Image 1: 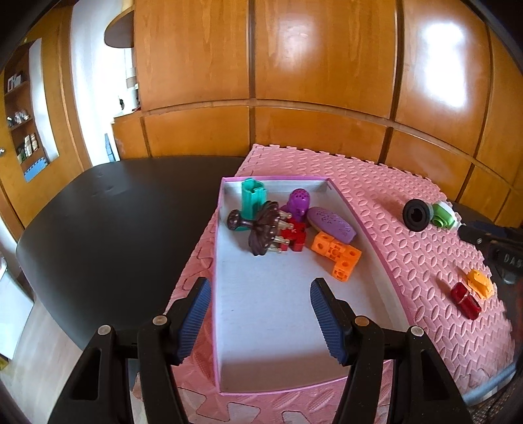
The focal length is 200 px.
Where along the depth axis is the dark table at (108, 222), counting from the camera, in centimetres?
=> 33.4
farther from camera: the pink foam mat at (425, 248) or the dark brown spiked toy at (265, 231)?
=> pink foam mat
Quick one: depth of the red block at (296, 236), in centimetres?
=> 24.1
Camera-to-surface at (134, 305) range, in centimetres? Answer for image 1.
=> 19.6
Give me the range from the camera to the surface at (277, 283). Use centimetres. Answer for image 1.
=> 21.1
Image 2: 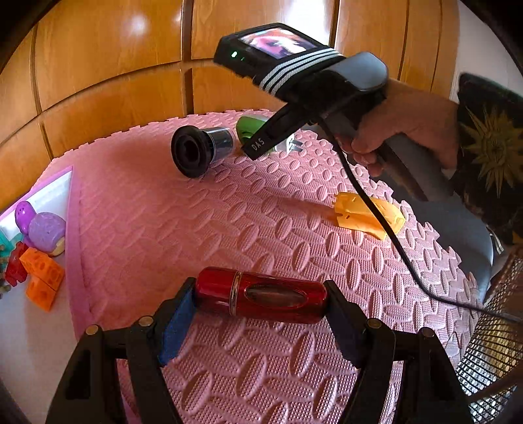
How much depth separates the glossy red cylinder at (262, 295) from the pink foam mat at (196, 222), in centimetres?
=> 6.5
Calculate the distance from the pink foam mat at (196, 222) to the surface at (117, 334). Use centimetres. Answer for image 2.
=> 11.4
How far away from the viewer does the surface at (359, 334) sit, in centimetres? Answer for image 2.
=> 6.4
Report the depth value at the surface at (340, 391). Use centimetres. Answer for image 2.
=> 7.8
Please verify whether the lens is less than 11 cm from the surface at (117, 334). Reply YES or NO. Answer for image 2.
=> YES
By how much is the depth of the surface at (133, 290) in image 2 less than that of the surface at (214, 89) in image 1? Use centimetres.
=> 32.7
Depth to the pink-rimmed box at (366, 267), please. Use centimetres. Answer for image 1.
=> 22.4
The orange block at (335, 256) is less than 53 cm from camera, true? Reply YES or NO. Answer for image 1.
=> YES
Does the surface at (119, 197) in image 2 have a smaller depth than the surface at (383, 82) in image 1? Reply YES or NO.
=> YES
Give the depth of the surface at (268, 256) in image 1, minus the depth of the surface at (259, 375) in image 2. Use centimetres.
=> 15.2
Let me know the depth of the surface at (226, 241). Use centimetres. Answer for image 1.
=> 25.5
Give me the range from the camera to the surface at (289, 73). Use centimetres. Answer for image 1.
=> 38.3
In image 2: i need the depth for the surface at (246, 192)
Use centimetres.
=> 19.6
